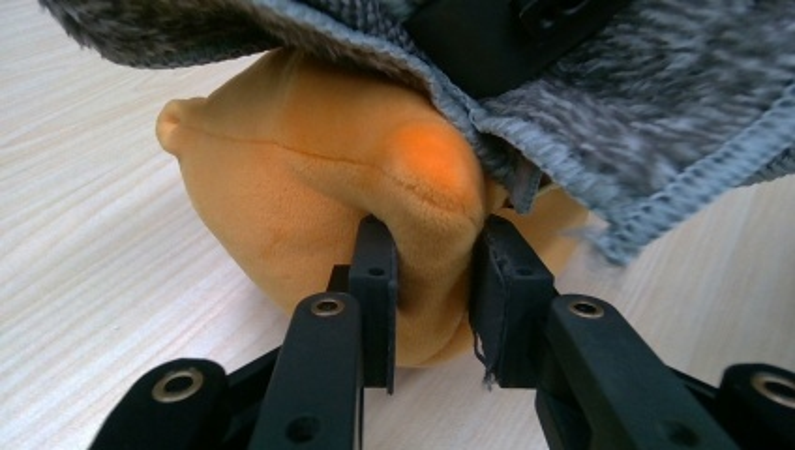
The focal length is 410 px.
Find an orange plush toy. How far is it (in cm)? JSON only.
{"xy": [315, 147], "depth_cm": 9.5}
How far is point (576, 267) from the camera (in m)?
0.198
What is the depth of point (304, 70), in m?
0.112
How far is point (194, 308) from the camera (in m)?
0.170
